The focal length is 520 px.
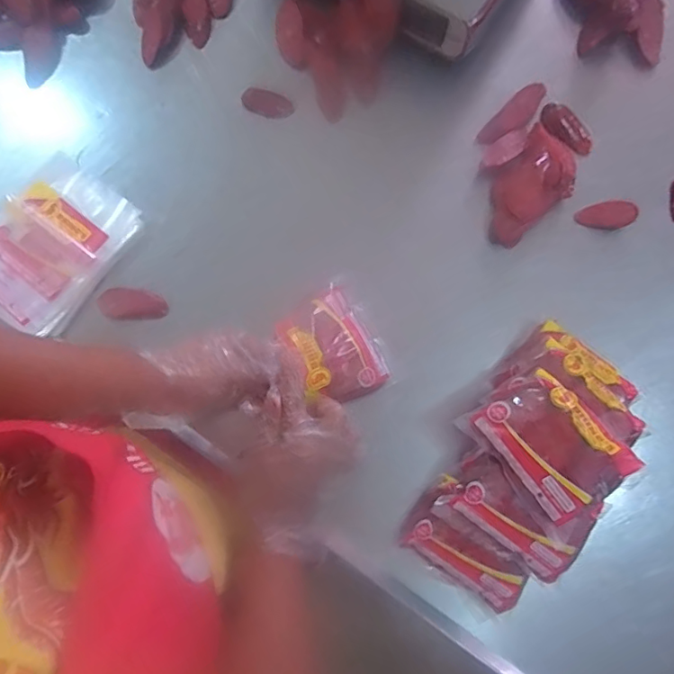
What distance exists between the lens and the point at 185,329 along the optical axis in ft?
2.112

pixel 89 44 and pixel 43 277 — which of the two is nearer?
pixel 43 277

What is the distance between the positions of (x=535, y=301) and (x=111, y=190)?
21.90 inches

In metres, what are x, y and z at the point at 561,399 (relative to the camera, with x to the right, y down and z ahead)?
(0.220, 0.061, 0.509)

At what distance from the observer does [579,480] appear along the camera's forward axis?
0.482 meters

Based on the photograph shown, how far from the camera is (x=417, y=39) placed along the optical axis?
2.150 feet

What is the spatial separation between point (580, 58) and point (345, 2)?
1.060ft

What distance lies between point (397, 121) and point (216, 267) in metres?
0.309

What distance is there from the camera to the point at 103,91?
2.396 ft

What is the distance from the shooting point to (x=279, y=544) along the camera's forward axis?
514mm

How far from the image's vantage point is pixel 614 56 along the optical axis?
69.6 cm

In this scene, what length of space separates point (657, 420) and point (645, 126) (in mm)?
382

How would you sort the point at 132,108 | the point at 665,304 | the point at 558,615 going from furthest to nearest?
the point at 132,108, the point at 665,304, the point at 558,615

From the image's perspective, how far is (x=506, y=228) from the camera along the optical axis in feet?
2.092

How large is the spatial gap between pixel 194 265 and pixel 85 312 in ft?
0.471

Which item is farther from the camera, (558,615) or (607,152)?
(607,152)

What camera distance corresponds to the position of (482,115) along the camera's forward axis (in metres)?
0.674

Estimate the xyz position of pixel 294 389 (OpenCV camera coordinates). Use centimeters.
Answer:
(-4.4, 5.4, 53.4)

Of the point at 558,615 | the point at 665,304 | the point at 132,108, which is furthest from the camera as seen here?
the point at 132,108

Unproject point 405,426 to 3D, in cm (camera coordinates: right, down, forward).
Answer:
(8.1, 10.7, 61.4)

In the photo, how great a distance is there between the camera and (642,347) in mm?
626

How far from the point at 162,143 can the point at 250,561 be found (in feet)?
1.784

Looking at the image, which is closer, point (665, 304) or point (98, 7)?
point (665, 304)
